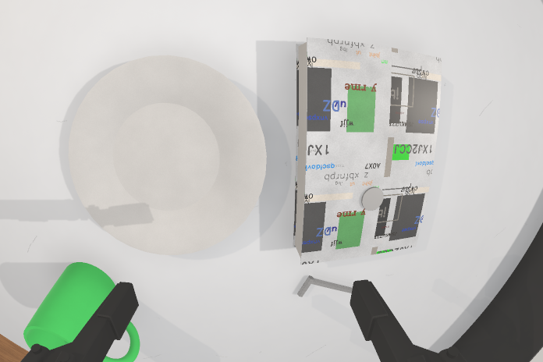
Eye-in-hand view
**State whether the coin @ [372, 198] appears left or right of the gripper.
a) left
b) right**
b

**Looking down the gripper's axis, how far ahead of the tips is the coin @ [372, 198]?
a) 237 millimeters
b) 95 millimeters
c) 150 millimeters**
b

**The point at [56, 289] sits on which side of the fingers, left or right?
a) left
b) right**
a

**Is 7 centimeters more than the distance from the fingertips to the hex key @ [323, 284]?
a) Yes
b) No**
b

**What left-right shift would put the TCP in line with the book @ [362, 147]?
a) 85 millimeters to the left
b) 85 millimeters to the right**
b

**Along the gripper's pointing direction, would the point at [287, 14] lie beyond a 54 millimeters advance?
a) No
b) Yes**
b

